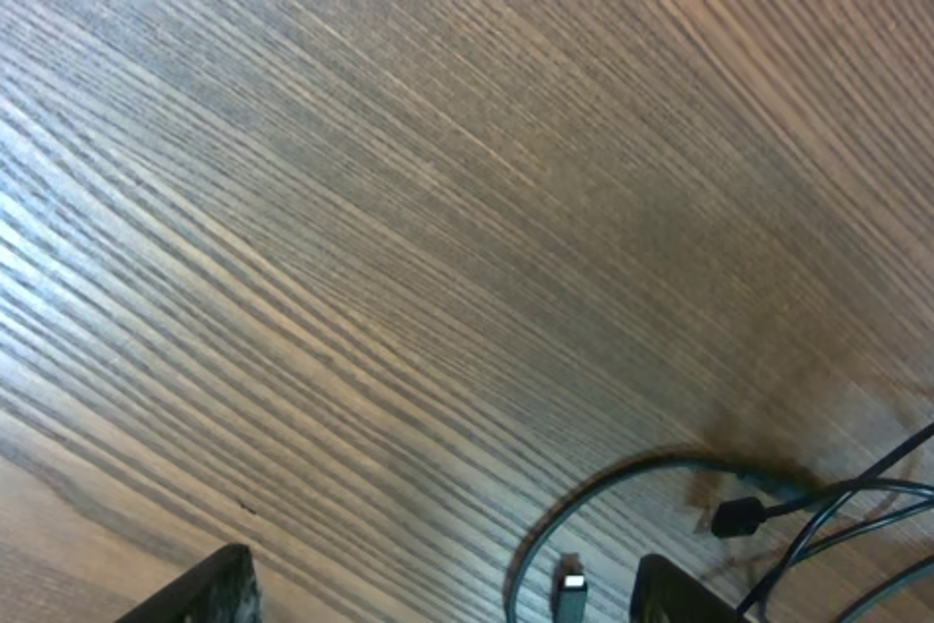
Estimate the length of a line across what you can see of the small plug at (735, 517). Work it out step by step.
Actual span ≈ 2.2 cm
Opposite edges: (713, 520), (765, 514)
Apparent span = sqrt((765 - 713)^2 + (520 - 514)^2) = 52 px
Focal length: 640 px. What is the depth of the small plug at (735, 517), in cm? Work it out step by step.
Distance from the camera = focal length * actual span / apparent span = 640 * 2.2 / 52 = 27.1 cm
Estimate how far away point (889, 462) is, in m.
0.247
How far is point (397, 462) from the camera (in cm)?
22.7
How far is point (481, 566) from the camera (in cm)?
25.3
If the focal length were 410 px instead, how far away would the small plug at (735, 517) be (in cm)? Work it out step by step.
Distance from the camera = focal length * actual span / apparent span = 410 * 2.2 / 52 = 17.3 cm
